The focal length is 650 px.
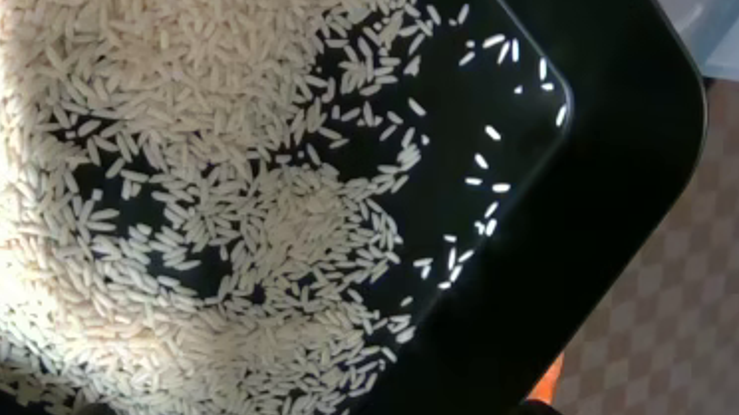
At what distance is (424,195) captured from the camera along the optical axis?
0.641 feet

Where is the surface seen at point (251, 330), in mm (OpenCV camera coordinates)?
(-34, 35, 180)

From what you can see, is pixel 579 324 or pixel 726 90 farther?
pixel 726 90

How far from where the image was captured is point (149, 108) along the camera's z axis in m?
0.151

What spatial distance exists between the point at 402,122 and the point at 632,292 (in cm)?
12.4

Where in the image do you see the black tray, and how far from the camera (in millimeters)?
(608, 147), 205 millimeters

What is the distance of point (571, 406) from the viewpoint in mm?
252

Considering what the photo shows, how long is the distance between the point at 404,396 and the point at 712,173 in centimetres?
14.5

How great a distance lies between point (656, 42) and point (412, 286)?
9.6cm

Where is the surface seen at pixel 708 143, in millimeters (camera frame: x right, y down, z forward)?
(123, -23, 246)

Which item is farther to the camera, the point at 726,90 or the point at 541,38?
the point at 726,90

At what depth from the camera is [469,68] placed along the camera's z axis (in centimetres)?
19.1

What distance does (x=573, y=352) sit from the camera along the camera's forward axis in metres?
0.244

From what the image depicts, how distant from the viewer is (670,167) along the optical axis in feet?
0.622

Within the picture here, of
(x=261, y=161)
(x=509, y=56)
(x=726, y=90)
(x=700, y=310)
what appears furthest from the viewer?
(x=700, y=310)

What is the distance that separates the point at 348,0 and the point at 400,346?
0.107 meters

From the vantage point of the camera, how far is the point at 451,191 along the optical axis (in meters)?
0.200

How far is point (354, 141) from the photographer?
179 millimetres
